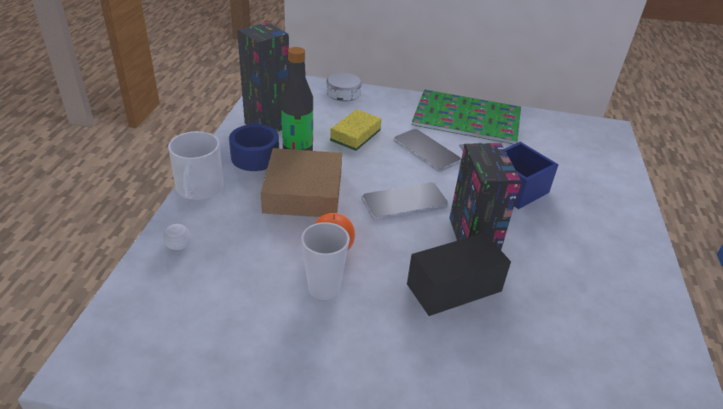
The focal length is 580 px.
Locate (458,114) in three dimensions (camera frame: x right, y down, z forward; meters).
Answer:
(0.221, -0.206, 1.320)

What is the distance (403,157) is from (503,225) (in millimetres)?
326

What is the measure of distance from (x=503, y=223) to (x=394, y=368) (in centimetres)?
29.8

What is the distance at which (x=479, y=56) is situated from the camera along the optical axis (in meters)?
1.588

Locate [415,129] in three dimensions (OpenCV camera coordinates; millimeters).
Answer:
(118, -163, 1261)

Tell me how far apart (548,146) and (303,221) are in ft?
1.920

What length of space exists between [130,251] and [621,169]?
3.168ft

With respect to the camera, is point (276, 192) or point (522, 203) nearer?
point (276, 192)

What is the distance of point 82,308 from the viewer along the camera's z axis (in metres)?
1.964

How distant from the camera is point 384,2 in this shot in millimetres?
1544

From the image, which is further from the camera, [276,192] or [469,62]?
[469,62]

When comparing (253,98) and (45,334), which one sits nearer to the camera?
(253,98)

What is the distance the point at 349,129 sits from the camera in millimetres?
1205

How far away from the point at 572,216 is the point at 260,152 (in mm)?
598

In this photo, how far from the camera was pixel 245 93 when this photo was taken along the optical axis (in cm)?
119.6

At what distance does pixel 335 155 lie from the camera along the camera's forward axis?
3.606ft

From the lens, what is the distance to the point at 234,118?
4.162 feet

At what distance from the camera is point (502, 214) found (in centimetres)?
91.2

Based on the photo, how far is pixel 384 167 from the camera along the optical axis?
1159 millimetres

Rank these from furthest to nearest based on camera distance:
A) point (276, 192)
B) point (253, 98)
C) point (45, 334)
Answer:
point (45, 334) → point (253, 98) → point (276, 192)

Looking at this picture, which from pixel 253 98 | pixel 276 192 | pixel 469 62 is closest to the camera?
pixel 276 192

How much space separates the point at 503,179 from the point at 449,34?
812 millimetres

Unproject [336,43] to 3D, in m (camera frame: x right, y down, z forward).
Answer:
(-0.072, -0.458, 1.644)
